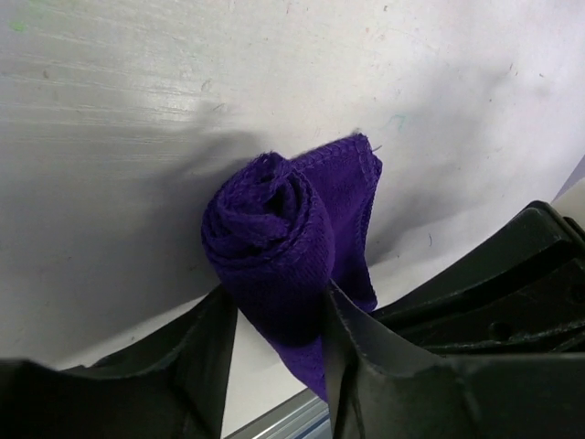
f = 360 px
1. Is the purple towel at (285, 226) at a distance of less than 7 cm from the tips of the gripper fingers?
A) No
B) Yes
B) Yes
